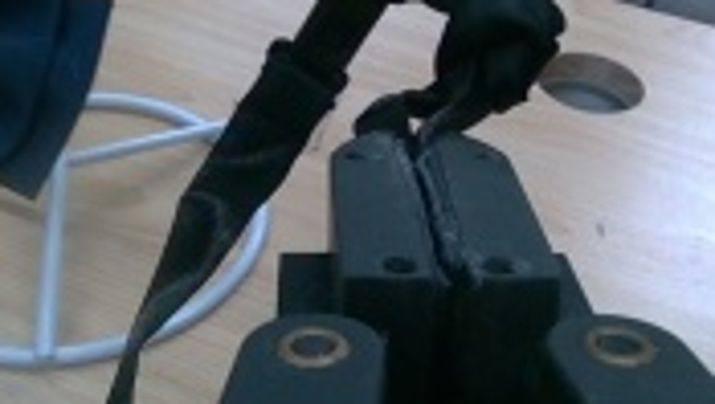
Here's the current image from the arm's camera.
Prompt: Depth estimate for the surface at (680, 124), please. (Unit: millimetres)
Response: About 387 mm

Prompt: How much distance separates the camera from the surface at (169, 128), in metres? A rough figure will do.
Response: About 0.35 m

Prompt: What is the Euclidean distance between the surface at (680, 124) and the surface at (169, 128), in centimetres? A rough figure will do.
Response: About 22 cm

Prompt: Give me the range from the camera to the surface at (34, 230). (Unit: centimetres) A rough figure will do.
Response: About 31 cm

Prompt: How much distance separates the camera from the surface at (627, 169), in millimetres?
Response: About 360 mm

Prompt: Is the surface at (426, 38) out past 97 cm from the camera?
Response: Nope

